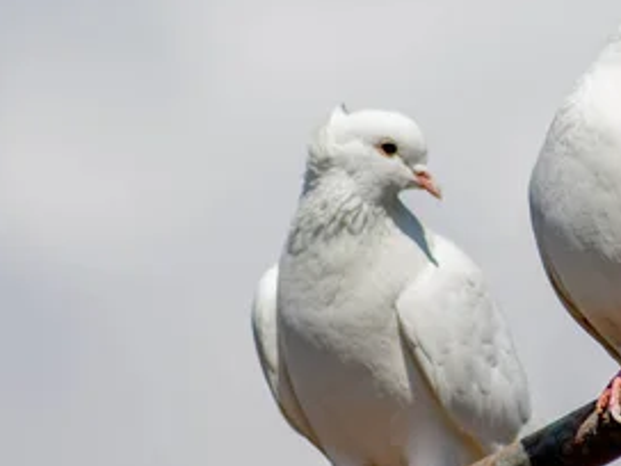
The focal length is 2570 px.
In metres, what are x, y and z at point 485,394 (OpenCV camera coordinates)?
(0.88, 0.82, 13.00)

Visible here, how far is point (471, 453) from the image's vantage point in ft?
43.8

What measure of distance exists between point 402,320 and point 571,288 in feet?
5.22

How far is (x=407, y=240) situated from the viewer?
43.4 ft

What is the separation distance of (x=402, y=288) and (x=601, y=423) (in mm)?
3750

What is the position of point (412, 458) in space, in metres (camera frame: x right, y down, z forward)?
(0.52, 1.16, 13.23)

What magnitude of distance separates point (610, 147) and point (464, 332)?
186 centimetres

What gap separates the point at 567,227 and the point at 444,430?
213cm

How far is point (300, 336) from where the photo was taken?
43.0 ft

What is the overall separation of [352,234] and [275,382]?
100 centimetres

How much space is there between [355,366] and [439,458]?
68cm

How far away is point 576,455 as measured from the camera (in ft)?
30.8

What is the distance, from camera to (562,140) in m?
11.6

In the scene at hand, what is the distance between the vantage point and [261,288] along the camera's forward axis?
45.2ft

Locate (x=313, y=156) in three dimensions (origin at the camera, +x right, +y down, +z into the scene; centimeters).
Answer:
(2, -40, 1361)

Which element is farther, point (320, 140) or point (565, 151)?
point (320, 140)

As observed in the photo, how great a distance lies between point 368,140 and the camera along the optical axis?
530 inches

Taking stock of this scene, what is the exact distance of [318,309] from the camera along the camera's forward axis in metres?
13.0

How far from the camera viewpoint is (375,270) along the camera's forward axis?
42.9ft
